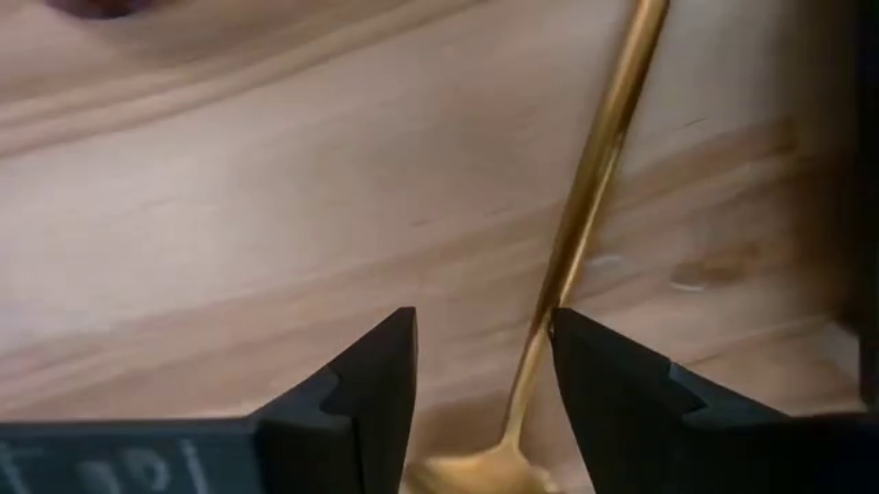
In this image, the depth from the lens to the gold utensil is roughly 14 cm.
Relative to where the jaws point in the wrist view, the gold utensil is 6 cm down.
